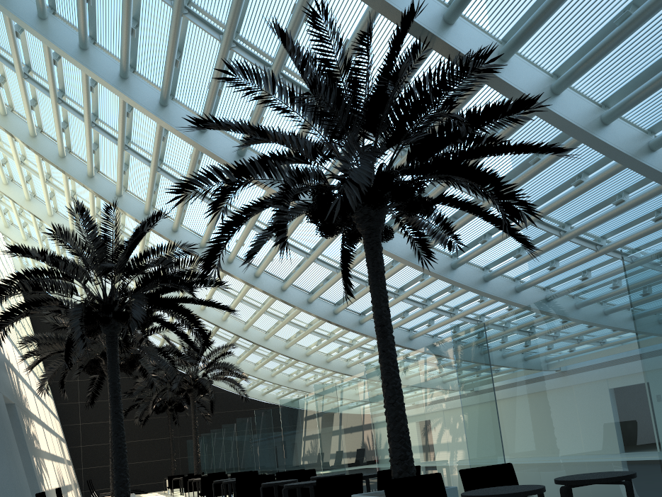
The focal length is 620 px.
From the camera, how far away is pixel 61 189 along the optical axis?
72.4 ft

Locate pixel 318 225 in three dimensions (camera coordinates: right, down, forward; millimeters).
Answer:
(-171, -302, 8532)

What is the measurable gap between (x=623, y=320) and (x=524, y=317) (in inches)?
57.8

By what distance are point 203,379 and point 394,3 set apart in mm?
18549

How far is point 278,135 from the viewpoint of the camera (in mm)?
8091

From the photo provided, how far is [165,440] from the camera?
3477cm

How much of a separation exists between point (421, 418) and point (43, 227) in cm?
2344

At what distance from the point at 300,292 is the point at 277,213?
13.6 meters

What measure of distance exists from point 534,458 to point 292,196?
13.6 feet

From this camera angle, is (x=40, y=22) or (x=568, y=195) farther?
(x=40, y=22)

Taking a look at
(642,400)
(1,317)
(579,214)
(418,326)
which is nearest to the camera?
(642,400)

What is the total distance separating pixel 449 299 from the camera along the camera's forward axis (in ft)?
56.3

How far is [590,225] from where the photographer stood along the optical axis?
12.3 metres

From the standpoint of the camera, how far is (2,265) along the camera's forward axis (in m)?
25.6

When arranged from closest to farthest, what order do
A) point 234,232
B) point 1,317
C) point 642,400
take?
point 642,400
point 234,232
point 1,317

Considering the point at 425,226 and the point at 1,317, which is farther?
the point at 1,317

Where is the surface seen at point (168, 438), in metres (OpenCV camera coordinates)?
(-9.52, 10.97, 34.88)

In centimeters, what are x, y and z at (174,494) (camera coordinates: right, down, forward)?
(-740, 1147, 2774)

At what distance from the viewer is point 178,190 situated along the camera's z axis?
302 inches

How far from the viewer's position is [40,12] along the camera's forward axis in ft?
45.1

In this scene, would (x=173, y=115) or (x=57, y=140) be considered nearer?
(x=173, y=115)

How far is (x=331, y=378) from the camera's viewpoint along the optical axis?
29467 mm

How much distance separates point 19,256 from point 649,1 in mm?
10210
